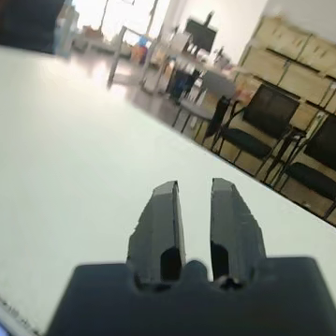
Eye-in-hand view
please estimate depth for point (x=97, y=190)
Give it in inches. Around 15.0 inches.
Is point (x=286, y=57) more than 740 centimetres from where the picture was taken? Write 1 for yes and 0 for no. 0
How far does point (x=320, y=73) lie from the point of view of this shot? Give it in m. Close to 2.845 metres.
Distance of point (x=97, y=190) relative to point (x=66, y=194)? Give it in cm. Somewhere around 4.4 centimetres.
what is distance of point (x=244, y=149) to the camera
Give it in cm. Looks like 244.2 centimetres.
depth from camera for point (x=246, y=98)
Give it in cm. Roughly 294.7 centimetres.
